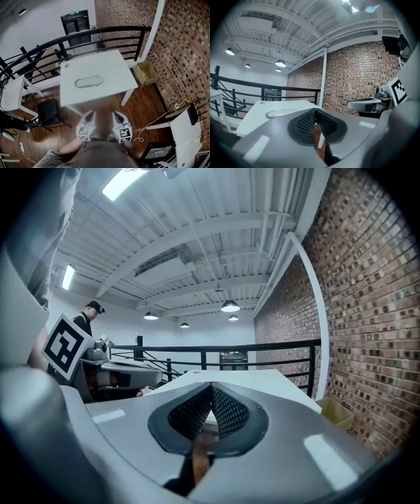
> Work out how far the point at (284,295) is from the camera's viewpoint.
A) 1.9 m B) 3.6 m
A
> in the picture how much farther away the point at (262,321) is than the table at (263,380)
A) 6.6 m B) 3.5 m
B
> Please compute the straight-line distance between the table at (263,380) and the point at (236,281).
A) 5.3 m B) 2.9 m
B
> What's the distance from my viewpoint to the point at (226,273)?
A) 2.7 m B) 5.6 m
A
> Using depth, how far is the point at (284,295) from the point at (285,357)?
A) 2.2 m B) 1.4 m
B
